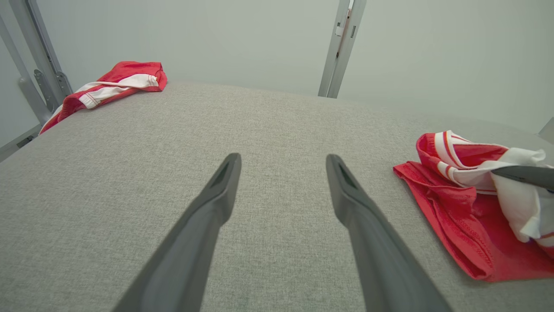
1. Estimate the real-world distance between the garment at pixel x=450, y=225 and the spot at pixel x=91, y=270. Answer in a sentence.
As the crow flies, the garment at pixel x=450, y=225 to the spot at pixel x=91, y=270 is 0.331 m.
2. what is distance between the spot at pixel x=255, y=116 and the spot at pixel x=93, y=115
Answer in a sentence.
A straight line from the spot at pixel x=255, y=116 to the spot at pixel x=93, y=115 would be 0.256 m long.
3. does the garment at pixel x=450, y=225 sit further than 0.5 m away from the lens
No
